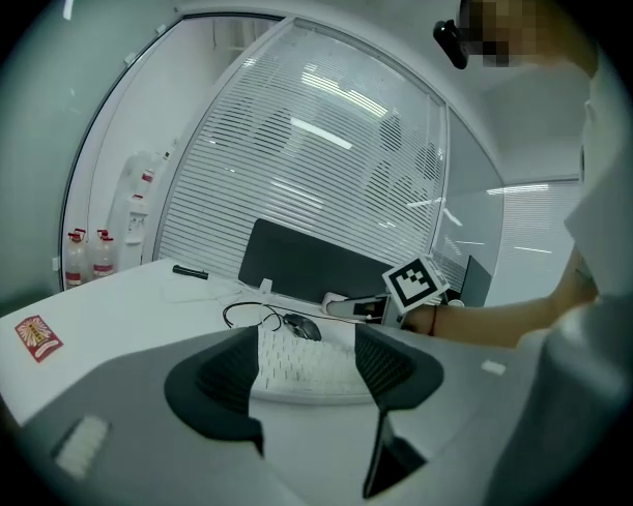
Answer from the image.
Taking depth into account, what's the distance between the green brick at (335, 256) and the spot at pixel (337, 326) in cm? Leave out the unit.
can't see any green brick
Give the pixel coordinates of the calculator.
calculator not found
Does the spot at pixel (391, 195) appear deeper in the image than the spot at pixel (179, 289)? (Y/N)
Y
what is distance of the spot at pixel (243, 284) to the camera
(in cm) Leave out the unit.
51.8
